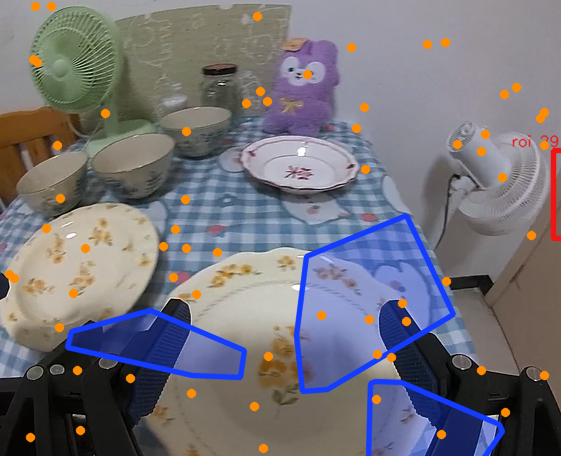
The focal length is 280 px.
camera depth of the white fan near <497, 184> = 51.6cm
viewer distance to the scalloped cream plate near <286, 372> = 19.9cm
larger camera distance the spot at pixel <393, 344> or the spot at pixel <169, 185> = the spot at pixel <169, 185>
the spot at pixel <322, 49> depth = 49.1cm
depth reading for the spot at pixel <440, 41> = 49.9cm
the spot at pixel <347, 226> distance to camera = 34.6cm
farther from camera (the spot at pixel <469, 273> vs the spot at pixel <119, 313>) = the spot at pixel <469, 273>
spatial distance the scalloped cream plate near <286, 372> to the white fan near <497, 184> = 63.6cm
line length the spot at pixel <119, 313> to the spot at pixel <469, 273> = 136.9cm
